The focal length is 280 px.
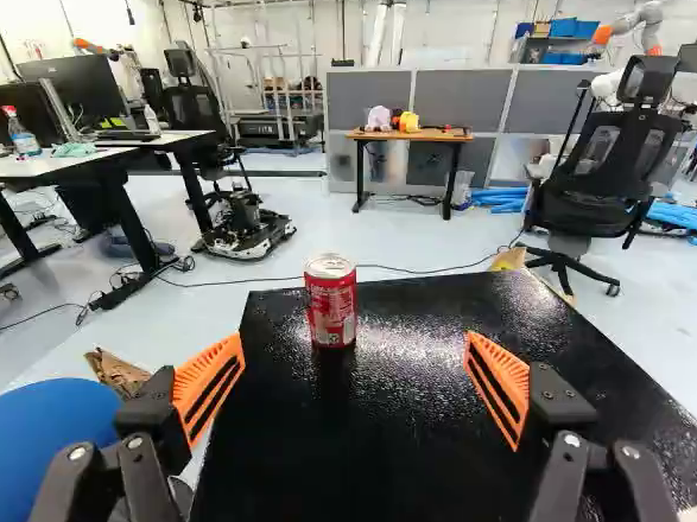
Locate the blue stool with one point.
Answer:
(32, 468)

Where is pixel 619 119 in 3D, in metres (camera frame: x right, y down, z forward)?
(1.183, -0.619, 1.235)

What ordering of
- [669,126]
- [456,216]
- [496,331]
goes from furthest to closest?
[456,216], [669,126], [496,331]

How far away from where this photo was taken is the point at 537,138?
273.4cm

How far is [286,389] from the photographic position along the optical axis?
0.970 feet

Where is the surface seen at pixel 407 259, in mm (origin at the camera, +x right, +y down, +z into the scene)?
(442, -6, 2091)

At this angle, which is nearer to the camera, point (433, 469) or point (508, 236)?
point (433, 469)

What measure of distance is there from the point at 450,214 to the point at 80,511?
2.97 meters

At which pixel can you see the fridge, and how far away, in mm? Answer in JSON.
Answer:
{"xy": [399, 458], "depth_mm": 234}

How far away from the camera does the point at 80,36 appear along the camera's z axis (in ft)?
18.06

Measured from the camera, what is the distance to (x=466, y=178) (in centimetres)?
285.8

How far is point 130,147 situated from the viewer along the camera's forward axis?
1.59 metres

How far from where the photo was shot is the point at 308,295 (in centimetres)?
31.5

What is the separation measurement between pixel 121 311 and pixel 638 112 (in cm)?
272.7

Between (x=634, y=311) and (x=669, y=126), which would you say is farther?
(x=634, y=311)

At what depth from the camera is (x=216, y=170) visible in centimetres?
270.6

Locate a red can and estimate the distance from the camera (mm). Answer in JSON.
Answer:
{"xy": [331, 305], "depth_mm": 307}

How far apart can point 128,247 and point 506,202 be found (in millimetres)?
3309

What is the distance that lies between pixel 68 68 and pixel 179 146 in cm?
63.8

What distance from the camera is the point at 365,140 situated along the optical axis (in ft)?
8.56
